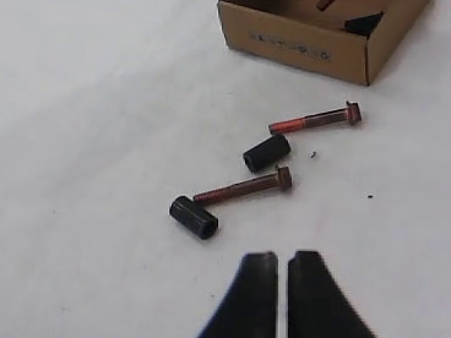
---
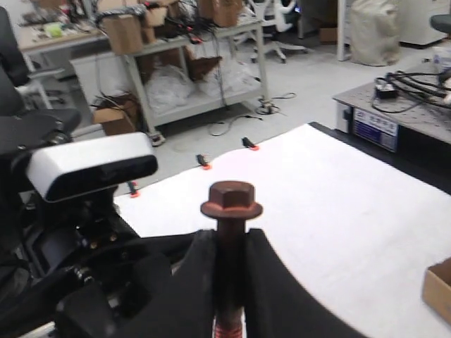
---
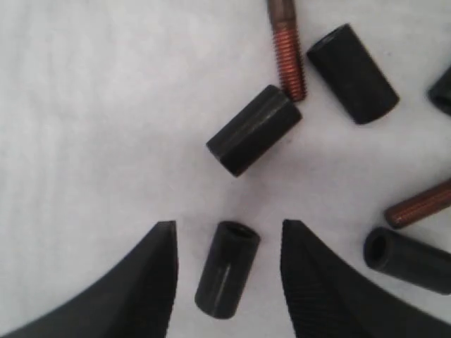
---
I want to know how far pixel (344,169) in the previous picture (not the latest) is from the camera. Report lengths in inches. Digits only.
27.2

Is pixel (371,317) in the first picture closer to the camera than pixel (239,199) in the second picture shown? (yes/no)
No.

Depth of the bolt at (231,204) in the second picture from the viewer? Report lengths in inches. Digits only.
4.0

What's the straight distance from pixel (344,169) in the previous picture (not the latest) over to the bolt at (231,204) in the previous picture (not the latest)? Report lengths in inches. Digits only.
24.9

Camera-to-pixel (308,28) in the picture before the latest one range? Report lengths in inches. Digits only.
157.9

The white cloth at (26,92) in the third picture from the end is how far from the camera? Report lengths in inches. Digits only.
22.9

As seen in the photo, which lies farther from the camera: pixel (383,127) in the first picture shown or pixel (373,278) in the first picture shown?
pixel (383,127) in the first picture shown

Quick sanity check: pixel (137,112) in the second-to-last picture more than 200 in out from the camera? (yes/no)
No.

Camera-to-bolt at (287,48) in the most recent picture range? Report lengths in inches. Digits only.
4.9

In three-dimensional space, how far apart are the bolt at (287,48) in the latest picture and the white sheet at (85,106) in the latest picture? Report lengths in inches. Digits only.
3.0

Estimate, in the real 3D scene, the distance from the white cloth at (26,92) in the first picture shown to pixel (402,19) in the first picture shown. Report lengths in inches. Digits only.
14.0

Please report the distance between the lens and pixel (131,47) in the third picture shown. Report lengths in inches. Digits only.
5.0

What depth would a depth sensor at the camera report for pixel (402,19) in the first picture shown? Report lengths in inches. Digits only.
20.1

